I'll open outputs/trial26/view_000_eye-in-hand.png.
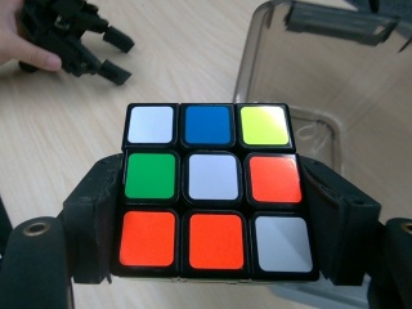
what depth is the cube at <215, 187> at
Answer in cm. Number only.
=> 8.8
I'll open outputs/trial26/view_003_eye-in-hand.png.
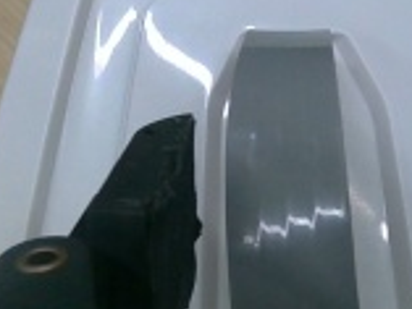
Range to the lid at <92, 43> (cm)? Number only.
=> 31.8
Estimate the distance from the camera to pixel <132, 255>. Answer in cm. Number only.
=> 7.5
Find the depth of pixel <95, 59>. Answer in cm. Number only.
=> 31.4
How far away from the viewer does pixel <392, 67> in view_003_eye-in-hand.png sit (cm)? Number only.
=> 30.9
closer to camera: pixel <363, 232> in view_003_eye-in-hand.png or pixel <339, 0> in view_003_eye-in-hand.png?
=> pixel <363, 232> in view_003_eye-in-hand.png
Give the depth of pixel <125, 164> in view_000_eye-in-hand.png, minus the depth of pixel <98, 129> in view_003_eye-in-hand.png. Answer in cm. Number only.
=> -20.6
